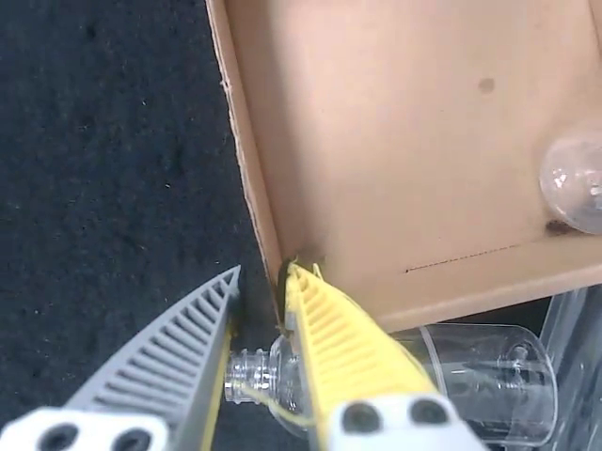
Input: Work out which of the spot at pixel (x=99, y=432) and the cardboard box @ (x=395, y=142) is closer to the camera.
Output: spot at pixel (x=99, y=432)
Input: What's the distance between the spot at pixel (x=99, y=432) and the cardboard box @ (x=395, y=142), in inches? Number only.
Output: 5.9
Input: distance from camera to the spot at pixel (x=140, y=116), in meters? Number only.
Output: 0.181
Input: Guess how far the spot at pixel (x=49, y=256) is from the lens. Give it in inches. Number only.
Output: 7.1
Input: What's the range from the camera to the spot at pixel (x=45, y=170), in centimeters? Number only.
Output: 18.1
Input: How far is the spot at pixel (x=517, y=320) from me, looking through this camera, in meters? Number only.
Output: 0.175
